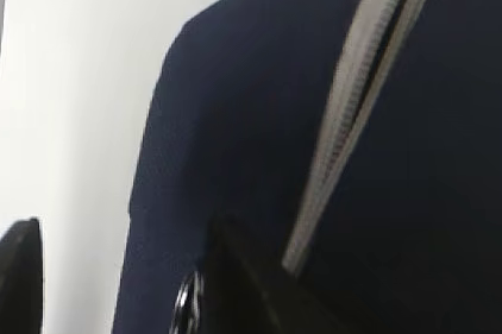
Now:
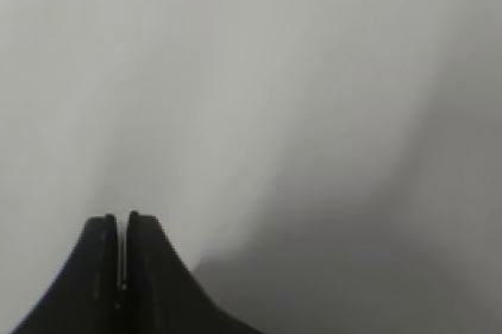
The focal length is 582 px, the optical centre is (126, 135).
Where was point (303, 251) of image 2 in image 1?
out of view
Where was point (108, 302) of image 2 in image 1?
on the gripper
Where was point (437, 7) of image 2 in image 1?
out of view
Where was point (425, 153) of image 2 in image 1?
out of view
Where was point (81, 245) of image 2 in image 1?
on the gripper
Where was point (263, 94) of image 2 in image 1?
out of view
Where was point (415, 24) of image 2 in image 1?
out of view
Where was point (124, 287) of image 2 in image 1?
on the gripper
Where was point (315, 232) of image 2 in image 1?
out of view
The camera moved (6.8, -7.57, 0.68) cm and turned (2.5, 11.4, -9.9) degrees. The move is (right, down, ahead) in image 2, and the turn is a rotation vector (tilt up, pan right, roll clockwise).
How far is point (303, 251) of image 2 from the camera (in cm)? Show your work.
Same point in image 1: out of view, so can't triangulate
Depth by eye ~ 27.3 cm
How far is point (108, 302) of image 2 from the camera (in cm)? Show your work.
Same point in image 1: it moves with the camera, so can't triangulate
Depth by eye ~ 8.8 cm
